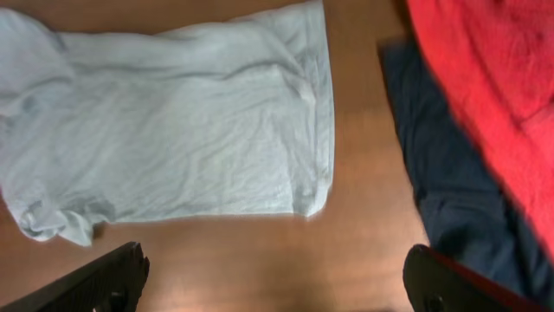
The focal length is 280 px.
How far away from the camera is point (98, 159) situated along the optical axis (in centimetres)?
51.3

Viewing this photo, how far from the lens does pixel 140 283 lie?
0.304ft

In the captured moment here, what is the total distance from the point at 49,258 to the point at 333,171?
22.23 inches

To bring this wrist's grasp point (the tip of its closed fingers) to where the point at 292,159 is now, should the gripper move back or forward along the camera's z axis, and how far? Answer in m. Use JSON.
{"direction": "forward", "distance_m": 0.345}

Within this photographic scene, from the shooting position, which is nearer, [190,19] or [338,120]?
[338,120]

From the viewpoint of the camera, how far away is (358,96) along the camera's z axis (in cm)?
41.9

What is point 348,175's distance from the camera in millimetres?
424

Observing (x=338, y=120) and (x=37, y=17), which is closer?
(x=338, y=120)

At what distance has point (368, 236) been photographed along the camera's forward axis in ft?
1.37

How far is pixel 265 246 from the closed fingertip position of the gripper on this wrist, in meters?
0.37

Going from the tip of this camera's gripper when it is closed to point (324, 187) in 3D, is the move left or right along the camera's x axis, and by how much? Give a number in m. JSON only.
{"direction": "right", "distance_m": 0.076}

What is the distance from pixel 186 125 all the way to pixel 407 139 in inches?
13.70

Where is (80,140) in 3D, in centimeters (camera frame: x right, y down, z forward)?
(-36.4, -2.7, 52.1)

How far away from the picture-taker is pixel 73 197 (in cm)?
52.5

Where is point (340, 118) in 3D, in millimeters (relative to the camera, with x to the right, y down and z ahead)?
(100, -56, 425)

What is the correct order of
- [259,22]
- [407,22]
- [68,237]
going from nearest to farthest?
[407,22]
[259,22]
[68,237]

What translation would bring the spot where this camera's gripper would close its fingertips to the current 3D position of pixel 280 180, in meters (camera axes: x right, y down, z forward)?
(0.009, 0.005, 0.350)

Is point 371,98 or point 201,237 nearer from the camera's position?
point 371,98

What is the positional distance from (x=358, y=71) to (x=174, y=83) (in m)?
0.30

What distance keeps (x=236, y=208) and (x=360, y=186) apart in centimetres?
19.8

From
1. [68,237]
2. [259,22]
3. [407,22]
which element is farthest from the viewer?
[68,237]

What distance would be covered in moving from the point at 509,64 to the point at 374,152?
191 mm

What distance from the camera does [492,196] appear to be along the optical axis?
359 mm

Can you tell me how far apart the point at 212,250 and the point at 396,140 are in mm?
340

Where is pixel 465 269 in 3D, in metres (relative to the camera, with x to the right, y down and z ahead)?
(0.050, 0.030, 0.073)

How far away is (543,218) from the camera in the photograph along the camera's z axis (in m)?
0.34

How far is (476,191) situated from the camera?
1.197 ft
